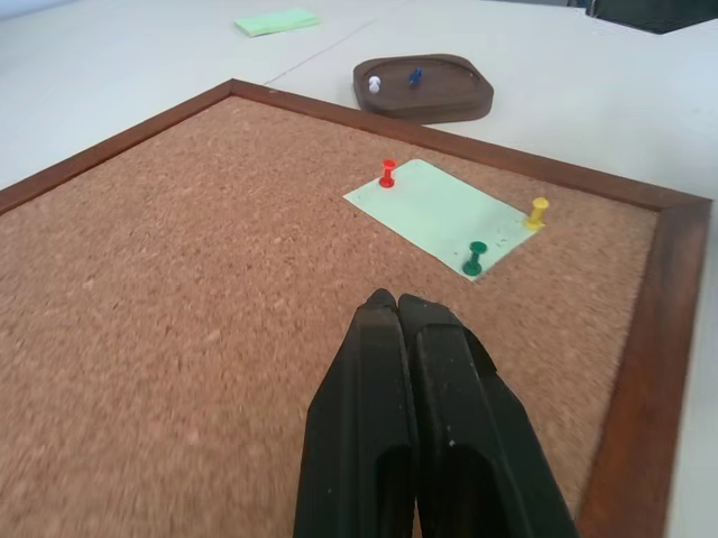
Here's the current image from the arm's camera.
**How far away from the viewer does the pushpins at (473, 258) sit? Answer in millimetres.**
The depth is 162 millimeters.

**How far away from the viewer does the cork board at (169, 337) sit? Answer in millimetres.**
The depth is 147 millimeters.

**How far away from the viewer does the green note at (443, 214) sit? Answer in millimetres.**
The depth is 191 millimeters.

**How far away from the viewer does the point at (480, 327) sit? Answer in millimetres.**
The depth is 147 millimeters.

**How far away from the viewer does the point at (104, 509) sit? Answer in millimetres.**
The depth is 109 millimeters.

**How far away from the viewer does the point at (396, 105) sit? Answer in millimetres.**
The depth is 274 millimeters.

**depth of the point at (425, 251)
Answer in millimetres.**
Roughly 174 millimeters from the viewpoint.

**For the point at (524, 196) and the point at (362, 318), whose distance to the camera is larger?**
The point at (524, 196), I'd say.

